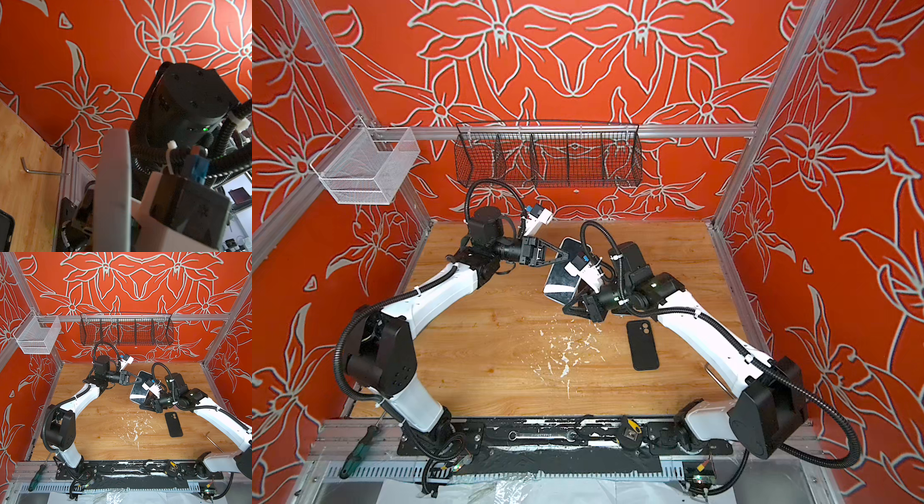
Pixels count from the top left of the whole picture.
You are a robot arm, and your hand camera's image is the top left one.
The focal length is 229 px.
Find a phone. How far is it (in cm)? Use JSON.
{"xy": [110, 212], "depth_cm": 6.6}
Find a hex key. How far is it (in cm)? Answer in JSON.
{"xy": [40, 172], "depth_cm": 60.9}
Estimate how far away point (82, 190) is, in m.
0.76
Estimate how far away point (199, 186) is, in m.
0.11
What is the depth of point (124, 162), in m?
0.07
